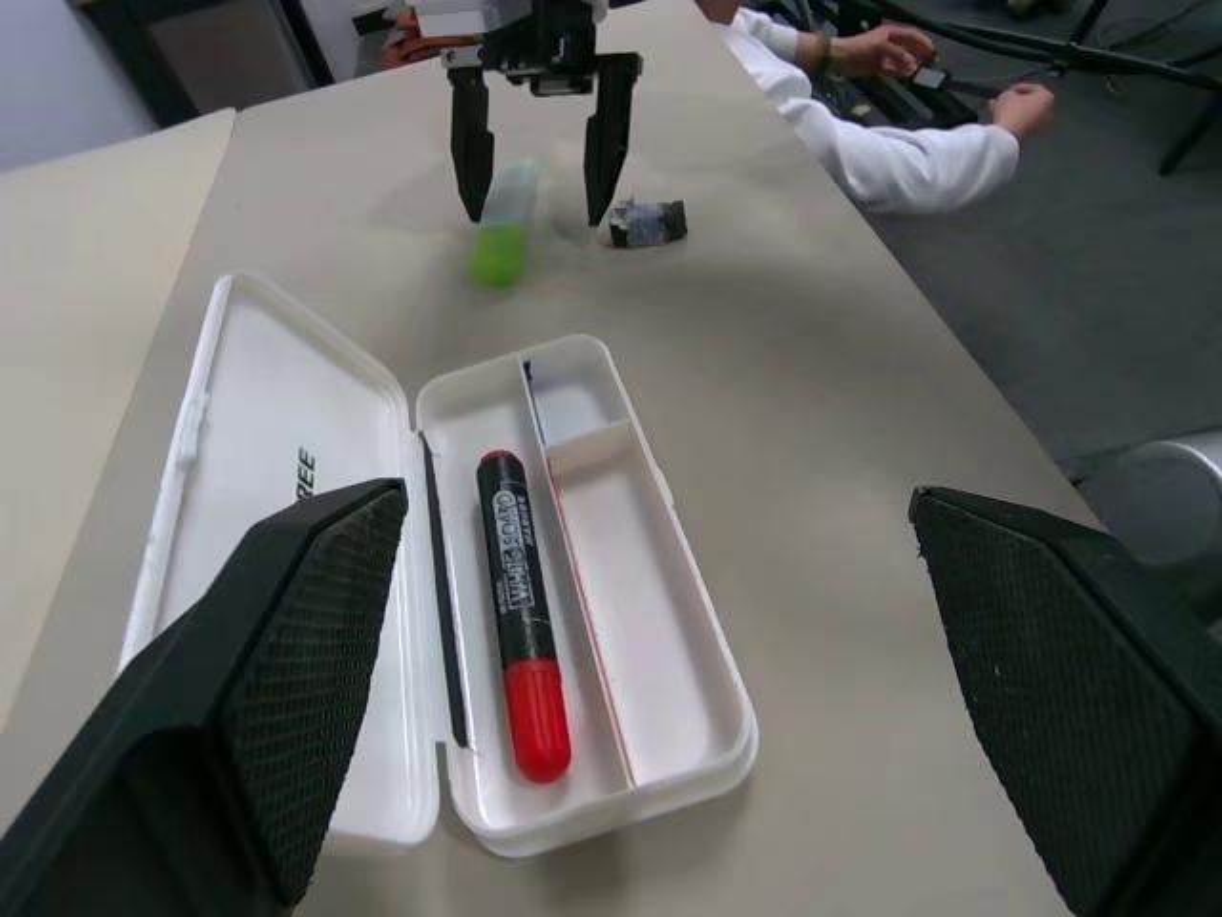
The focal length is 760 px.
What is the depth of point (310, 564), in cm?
7.2
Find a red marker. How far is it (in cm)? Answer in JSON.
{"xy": [520, 606], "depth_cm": 23.2}
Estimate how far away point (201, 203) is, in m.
0.558
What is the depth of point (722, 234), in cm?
38.0
